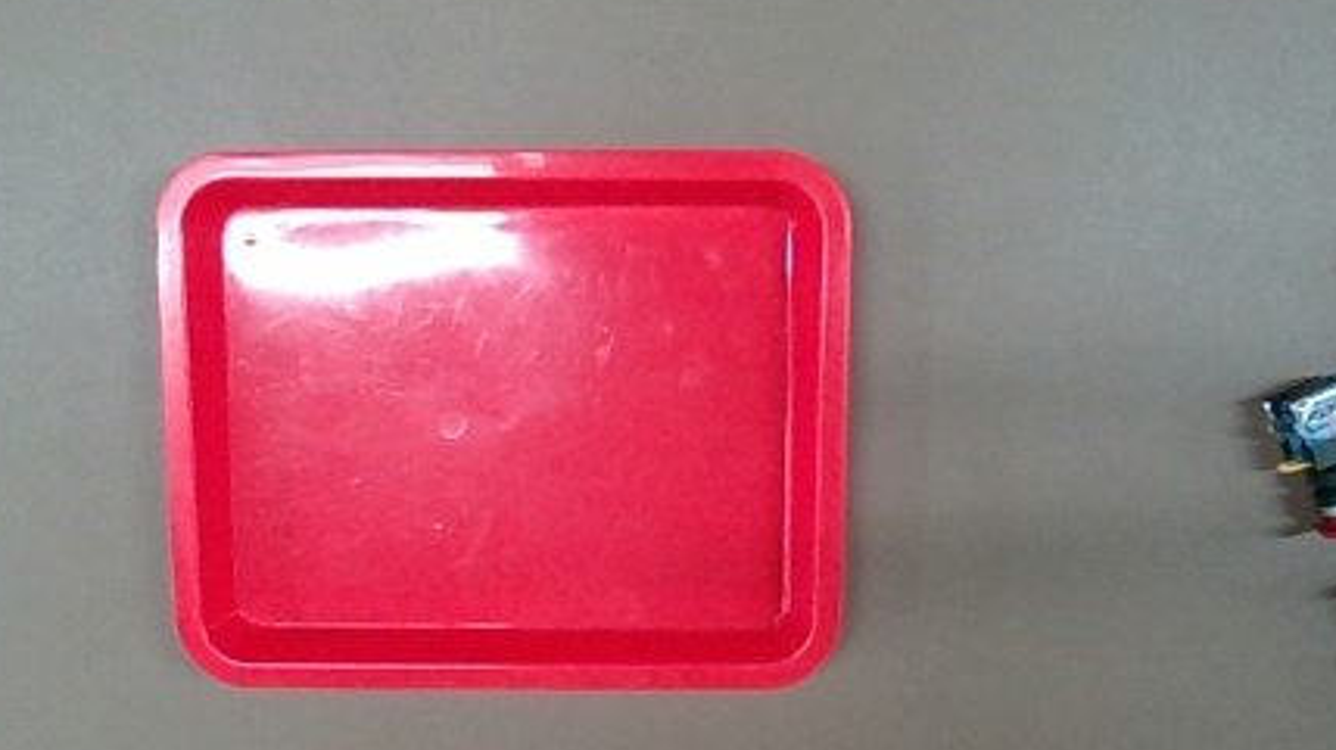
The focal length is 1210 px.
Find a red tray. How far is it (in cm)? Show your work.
Location: (512, 178)
Edge pixels: (166, 420), (848, 420)
Size in pixels = 848 - 166 = 682 px
True size ≈ 33.6 cm
Depth = focal length × true size / size in pixels = 1210 × 33.6 / 682 = 59.6 cm
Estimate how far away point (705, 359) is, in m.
0.614
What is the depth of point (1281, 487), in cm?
62.6
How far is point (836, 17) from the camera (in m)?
0.592
